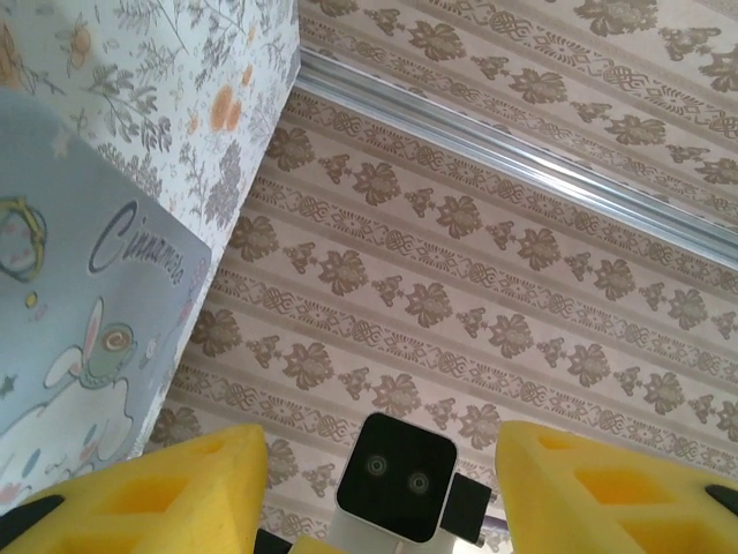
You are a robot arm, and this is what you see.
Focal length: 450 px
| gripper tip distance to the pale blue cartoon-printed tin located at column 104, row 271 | 8.9 cm |
